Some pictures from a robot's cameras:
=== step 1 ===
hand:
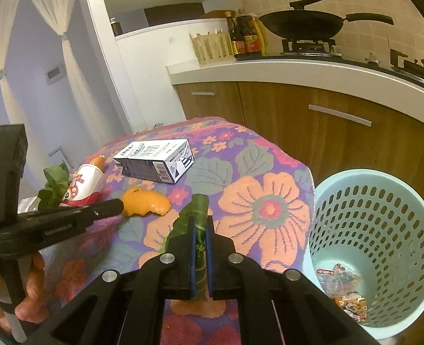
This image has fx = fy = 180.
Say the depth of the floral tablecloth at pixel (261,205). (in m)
About 0.178 metres from the camera.

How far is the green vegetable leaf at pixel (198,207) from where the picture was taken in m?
That's 0.120 metres.

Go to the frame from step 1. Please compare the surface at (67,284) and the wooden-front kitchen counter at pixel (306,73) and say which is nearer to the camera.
The nearer one is the surface at (67,284).

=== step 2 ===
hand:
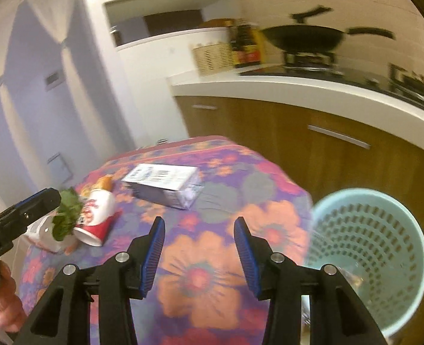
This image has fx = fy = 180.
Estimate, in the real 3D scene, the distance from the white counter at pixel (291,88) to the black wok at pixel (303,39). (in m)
Around 0.271 metres.

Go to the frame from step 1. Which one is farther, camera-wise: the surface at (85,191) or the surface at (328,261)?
That would be the surface at (328,261).

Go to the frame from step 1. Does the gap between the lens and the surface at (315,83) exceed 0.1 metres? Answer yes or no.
Yes

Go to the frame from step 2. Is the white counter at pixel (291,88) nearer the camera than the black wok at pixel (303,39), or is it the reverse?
The white counter, it seems.

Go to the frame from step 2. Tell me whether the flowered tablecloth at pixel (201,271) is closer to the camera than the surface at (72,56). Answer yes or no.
Yes

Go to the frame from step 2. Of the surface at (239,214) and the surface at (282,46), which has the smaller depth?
The surface at (239,214) is the nearer one.

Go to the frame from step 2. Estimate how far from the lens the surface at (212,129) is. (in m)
Depth: 0.713 metres.

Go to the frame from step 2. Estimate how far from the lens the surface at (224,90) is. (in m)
About 0.516 metres from the camera.

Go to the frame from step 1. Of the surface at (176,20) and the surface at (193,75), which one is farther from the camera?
The surface at (176,20) is the more distant one.

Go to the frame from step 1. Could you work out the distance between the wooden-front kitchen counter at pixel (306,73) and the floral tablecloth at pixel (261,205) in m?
My estimate is 0.291 metres.

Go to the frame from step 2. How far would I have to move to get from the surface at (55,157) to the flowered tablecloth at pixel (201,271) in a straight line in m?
About 2.161 metres.

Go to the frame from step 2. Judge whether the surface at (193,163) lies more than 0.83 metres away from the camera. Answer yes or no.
No

